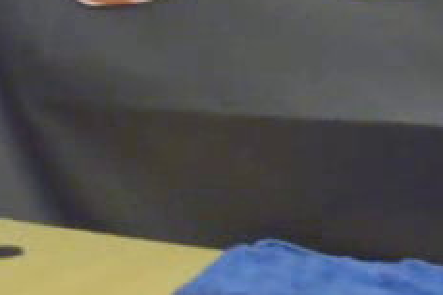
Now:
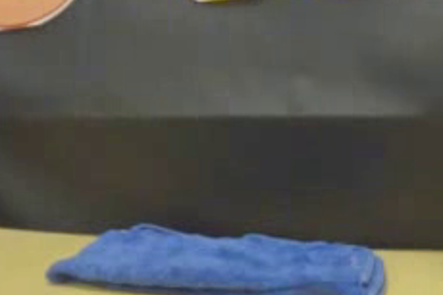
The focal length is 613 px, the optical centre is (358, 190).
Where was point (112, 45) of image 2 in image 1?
[236, 31]
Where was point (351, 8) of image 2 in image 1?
out of view
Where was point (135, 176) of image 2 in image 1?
[259, 182]
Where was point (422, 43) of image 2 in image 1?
out of view
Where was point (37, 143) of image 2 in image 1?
[136, 137]
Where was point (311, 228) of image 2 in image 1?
out of view
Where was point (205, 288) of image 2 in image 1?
out of view
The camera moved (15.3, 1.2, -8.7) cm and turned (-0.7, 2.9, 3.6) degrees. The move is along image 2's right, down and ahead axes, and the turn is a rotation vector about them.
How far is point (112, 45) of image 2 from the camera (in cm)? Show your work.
Match in image 1: (236, 31)
Lens distortion: too large to triangulate
Estimated depth ≈ 80.3 cm
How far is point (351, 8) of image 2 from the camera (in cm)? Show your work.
Match in image 1: out of view, so can't triangulate
Estimated depth ≈ 71.5 cm
